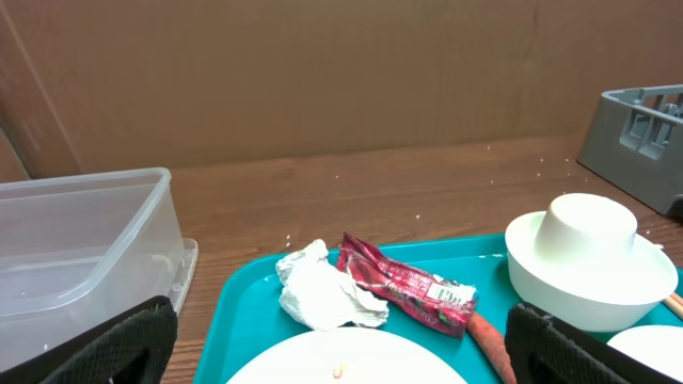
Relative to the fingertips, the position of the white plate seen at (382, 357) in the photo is lower.
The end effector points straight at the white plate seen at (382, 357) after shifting 2.9 centimeters to the right and 14.3 centimeters down.
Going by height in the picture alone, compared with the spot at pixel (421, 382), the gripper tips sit higher.
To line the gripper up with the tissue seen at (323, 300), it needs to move 1.5 centimeters to the left.
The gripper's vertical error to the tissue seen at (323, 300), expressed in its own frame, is 12.9 centimeters down.
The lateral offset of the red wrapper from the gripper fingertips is 6.6 centimeters to the right.
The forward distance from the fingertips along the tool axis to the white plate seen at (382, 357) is 10.0 centimeters.
